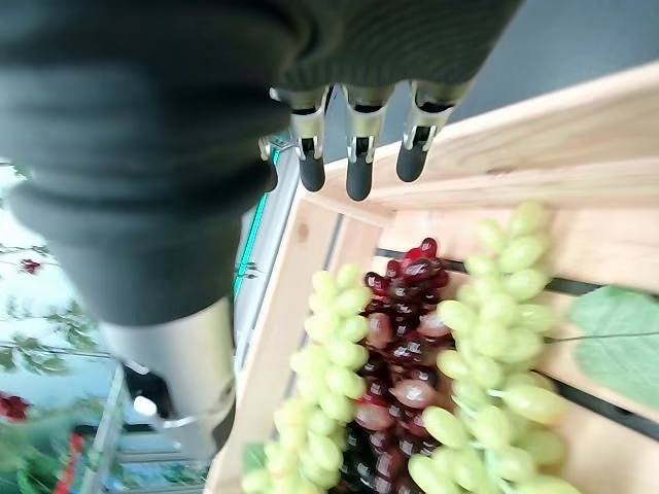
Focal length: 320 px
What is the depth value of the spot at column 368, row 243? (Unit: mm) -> Somewhere near 416 mm.
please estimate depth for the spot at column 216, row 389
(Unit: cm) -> Estimated at 7.7 cm.
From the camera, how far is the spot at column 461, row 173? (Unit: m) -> Its depth is about 0.238 m.
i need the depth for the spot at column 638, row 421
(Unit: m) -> Somewhere near 0.177 m.
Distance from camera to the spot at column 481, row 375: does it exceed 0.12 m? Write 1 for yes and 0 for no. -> 1
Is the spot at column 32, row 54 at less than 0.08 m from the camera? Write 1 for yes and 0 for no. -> 1
